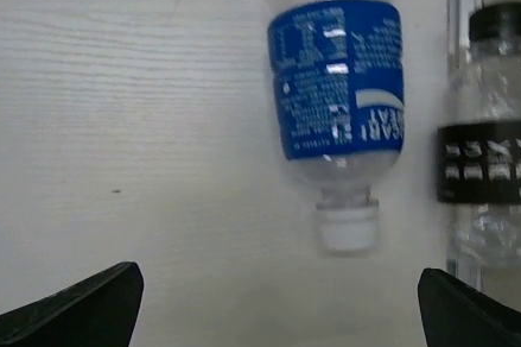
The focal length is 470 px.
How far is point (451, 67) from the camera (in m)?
0.28
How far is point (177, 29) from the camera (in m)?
0.25
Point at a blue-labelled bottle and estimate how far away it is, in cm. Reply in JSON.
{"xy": [336, 48], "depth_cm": 21.0}
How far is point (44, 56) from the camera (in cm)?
24.2
